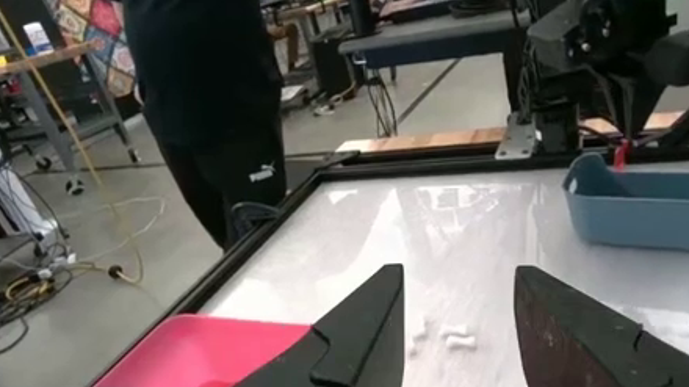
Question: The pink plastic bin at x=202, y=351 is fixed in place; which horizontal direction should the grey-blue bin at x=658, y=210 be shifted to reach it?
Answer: Left.

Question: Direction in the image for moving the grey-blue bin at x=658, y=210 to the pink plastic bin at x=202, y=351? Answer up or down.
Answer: Down.

